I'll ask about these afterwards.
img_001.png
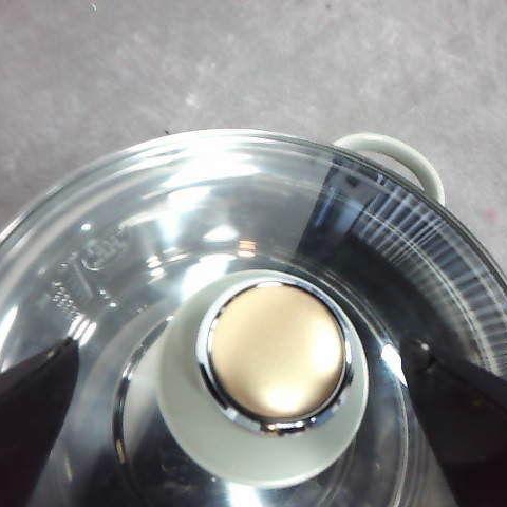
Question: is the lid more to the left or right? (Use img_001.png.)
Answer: Left

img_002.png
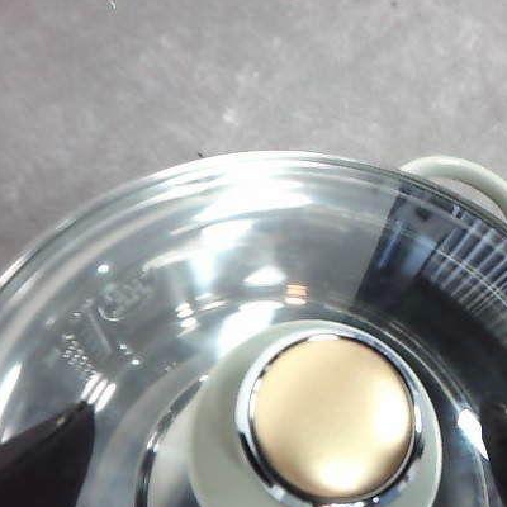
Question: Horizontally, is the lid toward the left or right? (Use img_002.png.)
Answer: Left

